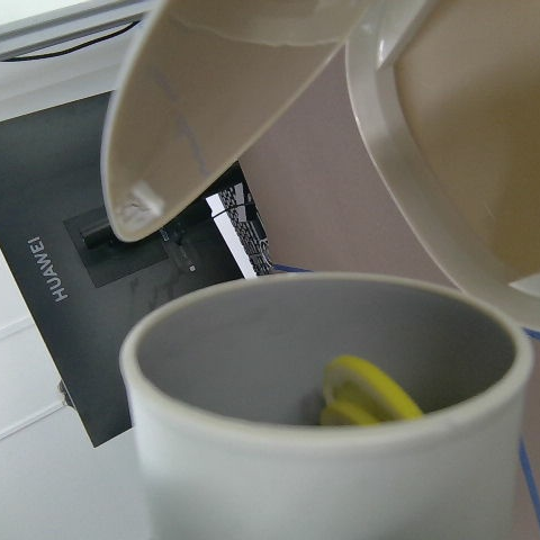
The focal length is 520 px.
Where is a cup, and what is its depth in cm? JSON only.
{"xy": [224, 365], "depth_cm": 14.4}
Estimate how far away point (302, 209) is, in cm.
62.1
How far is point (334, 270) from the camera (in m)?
0.617
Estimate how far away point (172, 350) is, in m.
0.131
